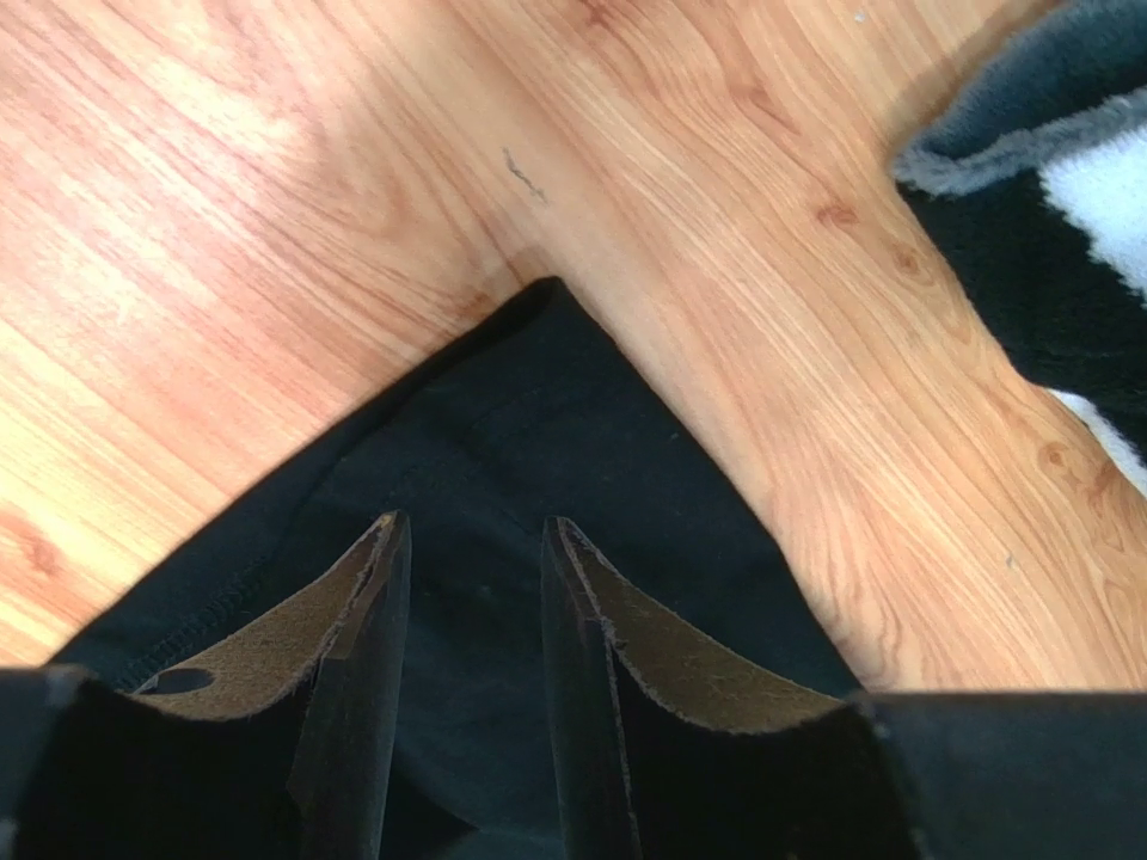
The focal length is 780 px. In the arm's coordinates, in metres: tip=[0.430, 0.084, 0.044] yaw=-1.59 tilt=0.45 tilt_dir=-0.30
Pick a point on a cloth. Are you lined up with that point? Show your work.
Cloth: at (1066, 177)
Where the gripper would land: (459, 466)
Gap right in the image: about 0.102 m
Gap up in the image: about 0.066 m
Image right, in the arm's axes = (cos(yaw), sin(yaw)) = (cos(-1.59), sin(-1.59)) = (-0.019, -1.000)
Image up, in the arm's axes = (-sin(yaw), cos(yaw)) = (1.000, -0.019)
Move = gap right * image right + gap up * image up = 0.102 * (-0.019, -1.000) + 0.066 * (1.000, -0.019) = (0.064, -0.103) m
Target = tip + move = (0.430, 0.084) + (0.064, -0.103) = (0.494, -0.019) m
Length of the move = sqrt(0.064^2 + (-0.103)^2) = 0.121 m
Lined up (within 0.02 m)? 0.121 >= 0.02, so no
